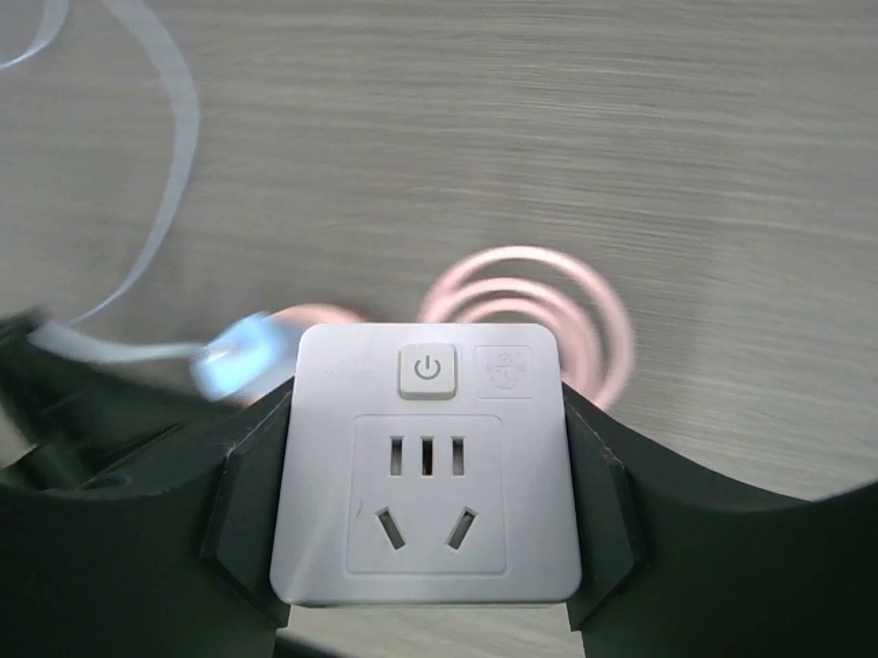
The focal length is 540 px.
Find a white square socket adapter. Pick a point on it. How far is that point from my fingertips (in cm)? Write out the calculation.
Where the fingertips would meet: at (430, 393), depth ≈ 14.9 cm
White square socket adapter: at (428, 485), depth ≈ 10.8 cm
Ahead = object depth − fingertip depth = 10.8 − 14.9 = -4.1 cm
Right of the fingertips ≈ 0.0 cm
Down from the fingertips ≈ 1.4 cm
Distance = √(ahead² + right² + down²) = √((-4.1)² + 0.0² + 1.4²) = 4.3 cm
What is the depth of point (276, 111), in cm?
34.3
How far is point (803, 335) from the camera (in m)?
0.27
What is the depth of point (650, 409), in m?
0.28
